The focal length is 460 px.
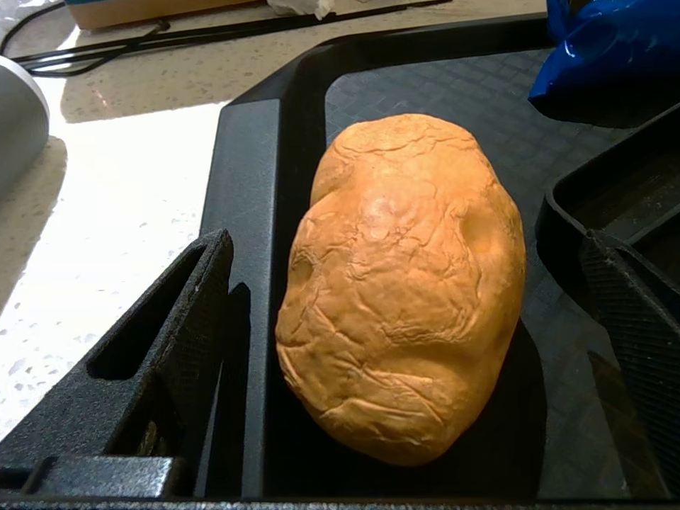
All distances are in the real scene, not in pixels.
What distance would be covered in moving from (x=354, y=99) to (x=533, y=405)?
6.13 inches

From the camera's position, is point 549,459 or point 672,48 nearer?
point 549,459

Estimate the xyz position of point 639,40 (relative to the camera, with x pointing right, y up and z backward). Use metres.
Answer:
(0.120, 0.086, -0.175)

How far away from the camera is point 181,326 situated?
3.45 inches

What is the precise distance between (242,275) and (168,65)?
185 mm

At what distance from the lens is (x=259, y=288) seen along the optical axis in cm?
13.4

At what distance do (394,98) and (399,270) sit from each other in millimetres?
144

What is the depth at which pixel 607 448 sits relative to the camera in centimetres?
12.0

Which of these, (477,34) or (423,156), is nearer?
(423,156)

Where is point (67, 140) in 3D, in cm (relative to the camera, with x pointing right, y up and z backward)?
(-13.5, 5.7, -23.6)

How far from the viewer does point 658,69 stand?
186 millimetres

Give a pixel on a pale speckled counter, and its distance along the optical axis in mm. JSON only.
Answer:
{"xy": [93, 197], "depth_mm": 210}

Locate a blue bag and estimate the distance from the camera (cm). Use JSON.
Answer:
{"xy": [667, 42], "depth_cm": 17.6}

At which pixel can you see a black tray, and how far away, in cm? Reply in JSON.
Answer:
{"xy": [256, 234], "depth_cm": 14.7}

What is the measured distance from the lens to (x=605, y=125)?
0.187m

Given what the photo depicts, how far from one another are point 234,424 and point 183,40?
24.8cm

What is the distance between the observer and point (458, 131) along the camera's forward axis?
11.8 centimetres

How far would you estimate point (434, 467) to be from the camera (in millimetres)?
121

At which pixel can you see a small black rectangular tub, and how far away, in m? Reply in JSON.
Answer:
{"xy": [667, 156], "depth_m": 0.169}

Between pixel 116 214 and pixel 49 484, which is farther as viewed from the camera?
pixel 116 214

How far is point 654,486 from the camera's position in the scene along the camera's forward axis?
4.48 inches
